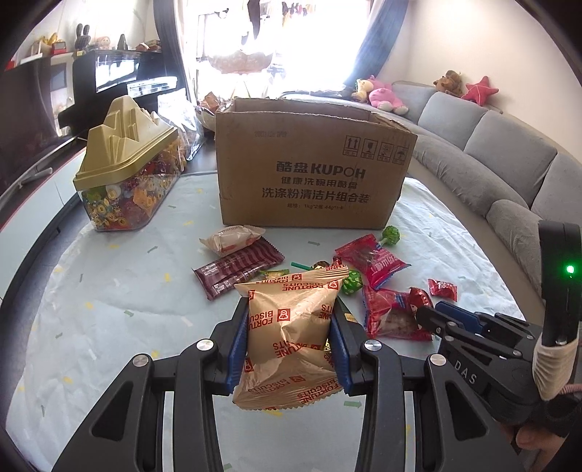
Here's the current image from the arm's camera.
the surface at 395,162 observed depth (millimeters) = 231
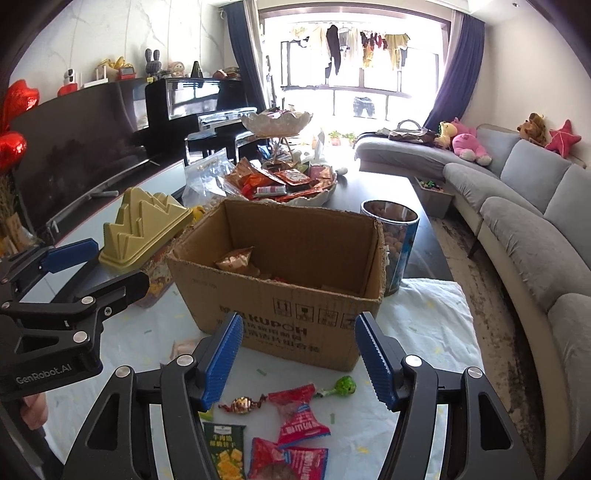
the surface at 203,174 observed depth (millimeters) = 536
